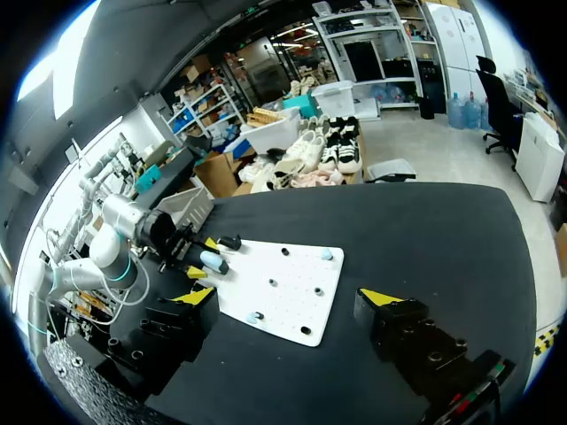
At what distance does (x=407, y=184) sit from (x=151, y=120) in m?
5.508

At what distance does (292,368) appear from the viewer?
0.200m

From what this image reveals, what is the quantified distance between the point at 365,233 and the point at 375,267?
68 mm

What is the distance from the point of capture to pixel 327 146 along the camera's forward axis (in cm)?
88.4

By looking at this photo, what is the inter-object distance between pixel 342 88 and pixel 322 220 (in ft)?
3.797

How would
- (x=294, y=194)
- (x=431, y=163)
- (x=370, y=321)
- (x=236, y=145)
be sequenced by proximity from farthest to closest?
(x=236, y=145) > (x=431, y=163) > (x=294, y=194) > (x=370, y=321)

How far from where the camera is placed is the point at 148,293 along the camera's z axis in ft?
1.428

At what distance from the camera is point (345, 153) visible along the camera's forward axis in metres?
0.803

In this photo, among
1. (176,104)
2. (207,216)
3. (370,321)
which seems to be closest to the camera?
(370,321)

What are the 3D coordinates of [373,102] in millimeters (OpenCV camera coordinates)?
(741, -1039, 1246)

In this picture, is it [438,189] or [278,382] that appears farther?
[438,189]

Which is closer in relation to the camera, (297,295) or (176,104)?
(297,295)

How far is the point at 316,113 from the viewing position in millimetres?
1271

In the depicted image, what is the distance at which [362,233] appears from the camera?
0.302m

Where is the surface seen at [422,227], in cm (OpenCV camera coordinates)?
(22.6, 1.0, 25.6)

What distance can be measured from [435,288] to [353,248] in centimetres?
15.0

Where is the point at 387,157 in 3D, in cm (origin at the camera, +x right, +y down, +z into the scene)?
(100.0, -65.3, 159.8)

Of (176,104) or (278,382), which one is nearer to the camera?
(278,382)

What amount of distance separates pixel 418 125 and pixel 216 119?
12.286 feet

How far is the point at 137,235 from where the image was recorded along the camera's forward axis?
1.033 feet

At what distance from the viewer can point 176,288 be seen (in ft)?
1.310

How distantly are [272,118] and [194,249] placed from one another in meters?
1.103

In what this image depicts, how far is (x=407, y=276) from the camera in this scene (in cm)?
22.1
